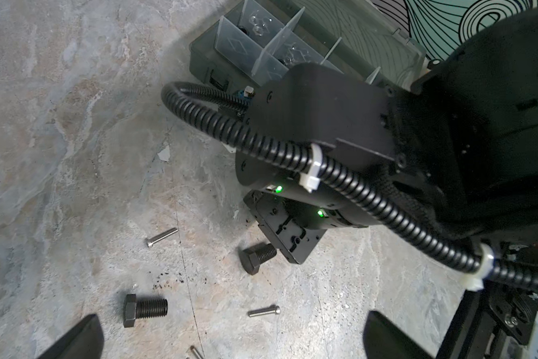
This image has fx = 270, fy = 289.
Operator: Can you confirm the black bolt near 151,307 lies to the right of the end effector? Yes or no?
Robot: No.
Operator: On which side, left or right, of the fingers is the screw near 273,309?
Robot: Right.
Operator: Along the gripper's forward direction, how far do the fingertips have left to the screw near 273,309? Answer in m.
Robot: 0.142 metres.
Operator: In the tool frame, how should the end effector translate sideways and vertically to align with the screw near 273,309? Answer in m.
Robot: Right 0.043 metres, down 0.182 metres.
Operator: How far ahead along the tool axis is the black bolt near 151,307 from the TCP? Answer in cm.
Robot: 11.7 centimetres.
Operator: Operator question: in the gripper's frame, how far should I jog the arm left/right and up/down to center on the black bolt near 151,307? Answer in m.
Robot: Left 0.081 metres, down 0.148 metres.
